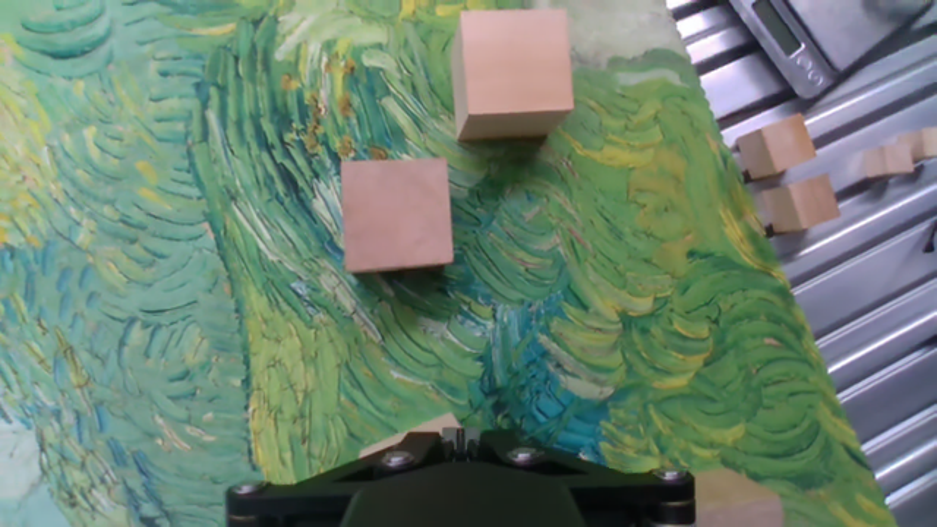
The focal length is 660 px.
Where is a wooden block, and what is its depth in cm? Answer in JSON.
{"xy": [776, 147], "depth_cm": 41.9}
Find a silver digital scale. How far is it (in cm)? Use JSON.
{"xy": [814, 34], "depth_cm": 43.8}
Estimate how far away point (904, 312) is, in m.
0.458
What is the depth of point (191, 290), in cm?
39.3
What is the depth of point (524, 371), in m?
0.418
